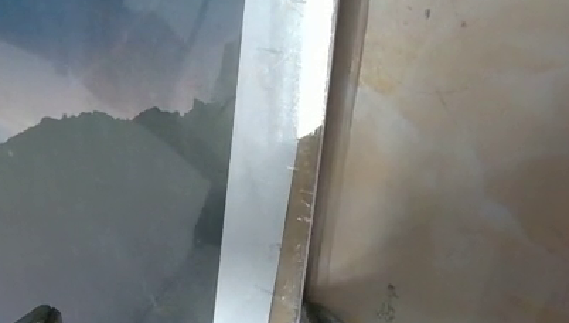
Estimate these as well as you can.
point <531, 261> distance from viewpoint: 11.6 cm
nearest pick (point <561, 108>, point <430, 252>): Point <561, 108>
distance from camera to point <297, 53>: 12.3 cm
camera-to-point <416, 184> distance: 12.2 cm
depth at point <187, 190>: 15.2 cm
